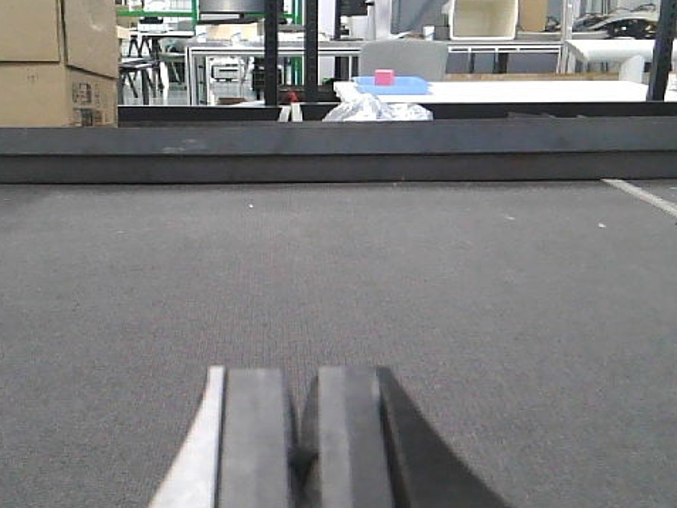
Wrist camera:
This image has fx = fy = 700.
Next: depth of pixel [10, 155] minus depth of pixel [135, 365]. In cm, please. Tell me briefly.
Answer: 44.8 centimeters more distance.
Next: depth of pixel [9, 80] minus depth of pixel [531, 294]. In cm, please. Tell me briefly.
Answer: 32.7 centimeters more distance.
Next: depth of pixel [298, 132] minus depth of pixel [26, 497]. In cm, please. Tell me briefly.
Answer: 59.0 centimeters more distance.
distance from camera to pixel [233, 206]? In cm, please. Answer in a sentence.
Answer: I'd estimate 85.3 centimeters.
